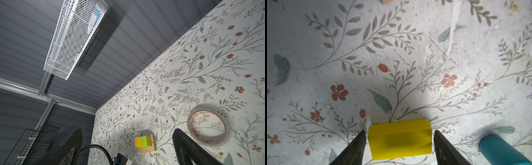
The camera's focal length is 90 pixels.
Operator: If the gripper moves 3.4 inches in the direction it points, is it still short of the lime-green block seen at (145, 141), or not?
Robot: Yes
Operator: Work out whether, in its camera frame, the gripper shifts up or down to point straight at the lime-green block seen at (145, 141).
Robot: Down
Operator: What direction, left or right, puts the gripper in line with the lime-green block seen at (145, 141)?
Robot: Right
